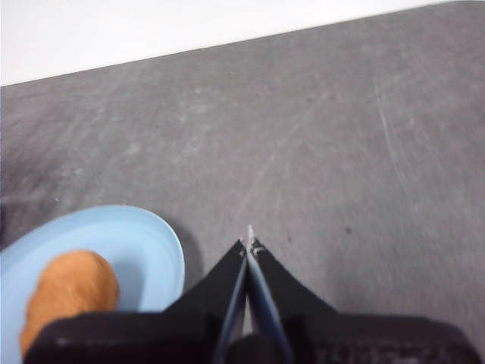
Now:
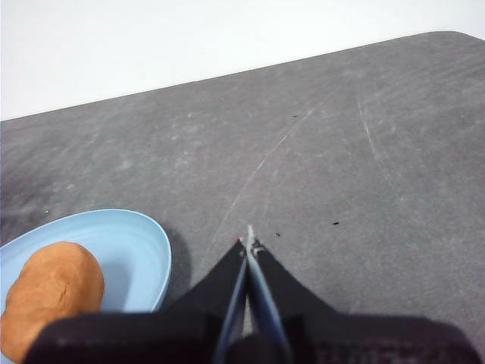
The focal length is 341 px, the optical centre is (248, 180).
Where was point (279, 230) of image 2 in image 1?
[291, 235]
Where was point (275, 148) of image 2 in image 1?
[287, 138]
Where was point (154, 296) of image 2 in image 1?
[168, 303]
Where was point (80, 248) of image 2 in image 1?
[95, 256]
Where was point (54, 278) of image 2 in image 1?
[72, 293]
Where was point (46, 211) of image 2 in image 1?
[56, 199]
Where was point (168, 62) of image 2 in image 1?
[174, 27]
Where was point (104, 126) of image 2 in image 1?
[109, 99]
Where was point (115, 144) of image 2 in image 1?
[122, 122]
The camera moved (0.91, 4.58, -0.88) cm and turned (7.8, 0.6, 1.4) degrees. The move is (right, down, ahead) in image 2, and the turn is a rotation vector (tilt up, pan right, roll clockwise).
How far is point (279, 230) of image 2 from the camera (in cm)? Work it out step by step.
In image 1: (291, 235)
Lens distortion: small
Without the rotation = (291, 235) rotated by (-7.8, -0.6, -1.4) degrees = (291, 283)
Parallax in y = 283 - 230 = 53 px
Pixels from centre = 283 - 180 = 103 px
Depth = (focal length × move down - pixels from centre × move ahead) / parallax = (341 × 4.58 - 103 × (-0.88)) / 53 = (1561.78 - (-90.64)) / 53 = 1652.42 / 53 = 31.2 cm
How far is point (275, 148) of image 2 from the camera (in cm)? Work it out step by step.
In image 1: (287, 138)
Lens distortion: small
Without the rotation = (287, 138) rotated by (-7.8, -0.6, -1.4) degrees = (283, 184)
Parallax in y = 184 - 148 = 36 px
Pixels from centre = 184 - 180 = 4 px
Depth = (focal length × move down - pixels from centre × move ahead) / parallax = (341 × 4.58 - 4 × (-0.88)) / 36 = (1561.78 - (-3.52)) / 36 = 1565.3 / 36 = 43.5 cm
